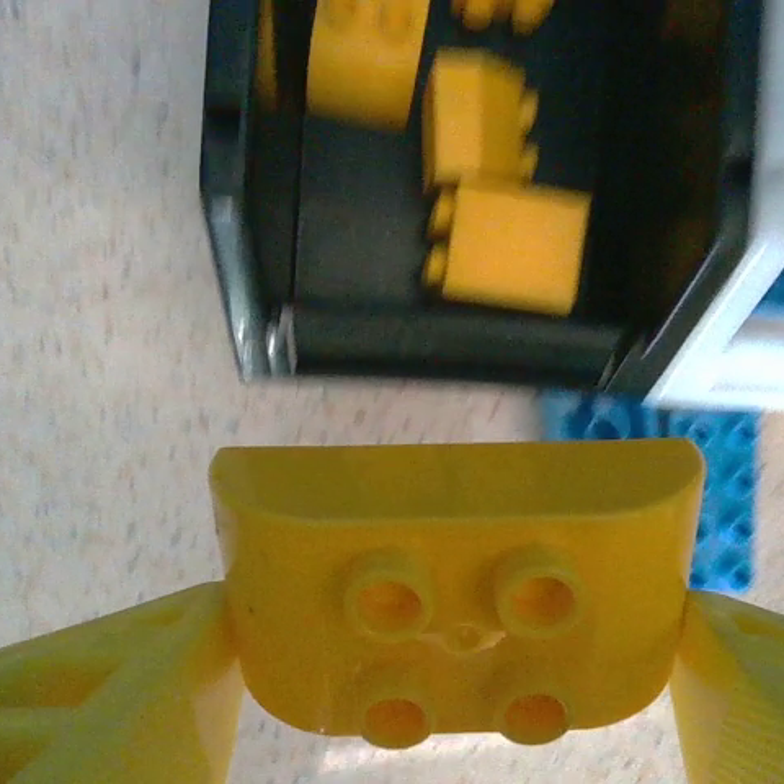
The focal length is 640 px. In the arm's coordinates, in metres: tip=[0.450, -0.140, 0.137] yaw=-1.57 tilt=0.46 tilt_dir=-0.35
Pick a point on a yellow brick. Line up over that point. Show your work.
Yellow brick: pixel (456, 572)
Going straight down, the gripper lands at: (456, 624)
Gap right in the image ~ -0.004 m
Gap up in the image ~ 0.015 m
Image right, in the arm's axes = (cos(yaw), sin(yaw)) = (cos(-1.57), sin(-1.57)) = (0.001, -1.000)
Image up, in the arm's axes = (-sin(yaw), cos(yaw)) = (1.000, 0.001)
Move = gap right * image right + gap up * image up = -0.004 * (0.001, -1.000) + 0.015 * (1.000, 0.001) = (0.015, 0.004) m
Target = tip + move = (0.450, -0.140) + (0.015, 0.004) = (0.465, -0.136) m
Length of the move = sqrt(0.015**2 + 0.004**2) = 0.016 m
Already lined up (within 0.02 m)? 0.016 < 0.02, so yes
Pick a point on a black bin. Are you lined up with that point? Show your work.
Black bin: pixel (448, 343)
Going straight down, the gripper lands at: (456, 624)
Gap right in the image ~ 0.011 m
Gap up in the image ~ 0.043 m
Image right, in the arm's axes = (cos(yaw), sin(yaw)) = (cos(-1.57), sin(-1.57)) = (0.001, -1.000)
Image up, in the arm's axes = (-sin(yaw), cos(yaw)) = (1.000, 0.001)
Move = gap right * image right + gap up * image up = 0.011 * (0.001, -1.000) + 0.043 * (1.000, 0.001) = (0.043, -0.011) m
Target = tip + move = (0.450, -0.140) + (0.043, -0.011) = (0.493, -0.151) m
Length of the move = sqrt(0.043**2 + (-0.011)**2) = 0.044 m
Lined up (within 0.02 m)? 0.044 >= 0.02, so no
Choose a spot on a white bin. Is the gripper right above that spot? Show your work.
White bin: pixel (775, 351)
Going straight down, the gripper lands at: (456, 624)
Gap right in the image ~ 0.105 m
Gap up in the image ~ 0.042 m
Image right, in the arm's axes = (cos(yaw), sin(yaw)) = (cos(-1.57), sin(-1.57)) = (0.001, -1.000)
Image up, in the arm's axes = (-sin(yaw), cos(yaw)) = (1.000, 0.001)
Move = gap right * image right + gap up * image up = 0.105 * (0.001, -1.000) + 0.042 * (1.000, 0.001) = (0.042, -0.105) m
Target = tip + move = (0.450, -0.140) + (0.042, -0.105) = (0.492, -0.245) m
Length of the move = sqrt(0.042**2 + (-0.105)**2) = 0.113 m
Lined up (within 0.02 m)? 0.113 >= 0.02, so no
